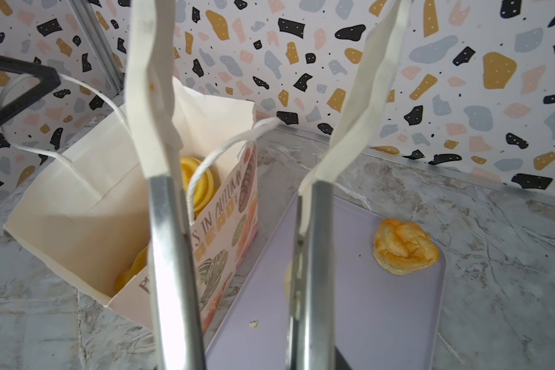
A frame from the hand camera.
1. Tell me whether the hand should shift up or down, as the wrist camera sees it, to point at the lilac tray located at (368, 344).
Down
2. Looking at this frame, how far are the fingertips from the plaited pastry?
39.6 cm
3. Which side of the fingers is the lilac tray on, and how far over?
Right 16.8 cm
4. How far does the hand have to reach forward to get level with the lilac tray?
17.5 cm
